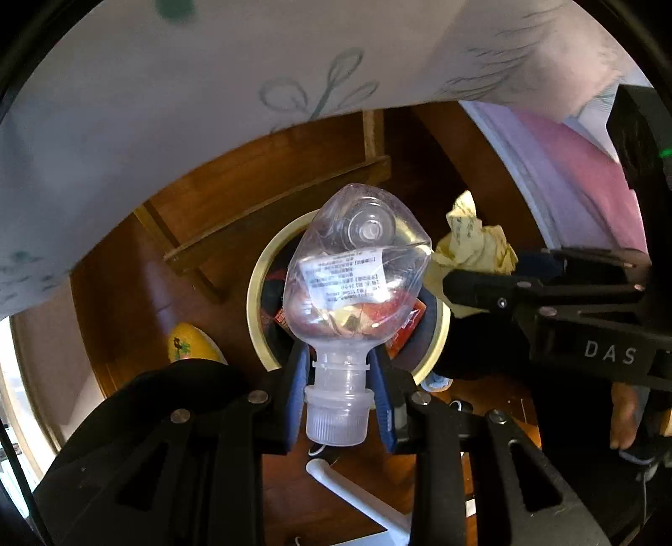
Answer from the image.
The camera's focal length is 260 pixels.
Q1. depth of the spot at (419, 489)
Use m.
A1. It's about 0.044 meters away.

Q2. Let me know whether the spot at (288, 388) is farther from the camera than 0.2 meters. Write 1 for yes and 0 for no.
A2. 0

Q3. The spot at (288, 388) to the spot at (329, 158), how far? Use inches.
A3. Just about 24.1 inches.

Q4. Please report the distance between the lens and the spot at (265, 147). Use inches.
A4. I'd say 22.3 inches.

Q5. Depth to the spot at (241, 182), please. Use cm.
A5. I'd estimate 54.8 centimeters.

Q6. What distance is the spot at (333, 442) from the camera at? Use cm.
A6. Looks like 10.2 centimeters.

